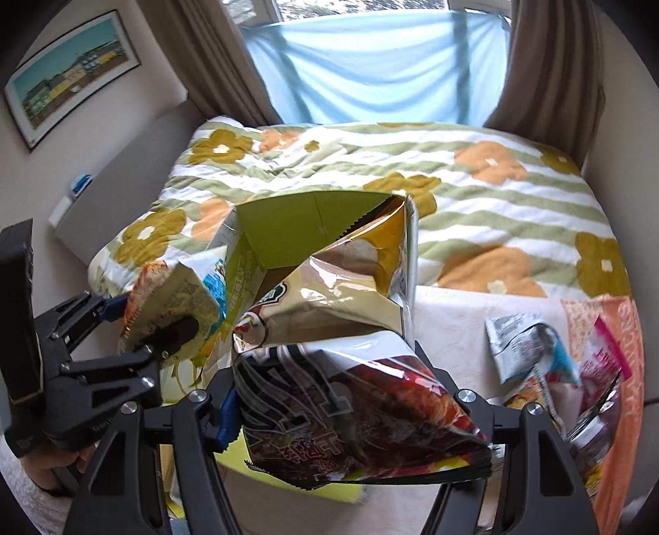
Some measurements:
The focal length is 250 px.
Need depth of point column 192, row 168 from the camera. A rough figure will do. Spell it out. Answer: Eight hundred ninety-four millimetres.
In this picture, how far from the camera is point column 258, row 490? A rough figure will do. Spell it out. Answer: Two hundred thirty-five millimetres.
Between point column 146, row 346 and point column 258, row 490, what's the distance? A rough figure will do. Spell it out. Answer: Two hundred fifty-nine millimetres.
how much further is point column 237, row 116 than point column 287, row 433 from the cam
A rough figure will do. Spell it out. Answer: One thousand sixty-seven millimetres.
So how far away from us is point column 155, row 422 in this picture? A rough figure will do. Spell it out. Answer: Sixty-two millimetres.
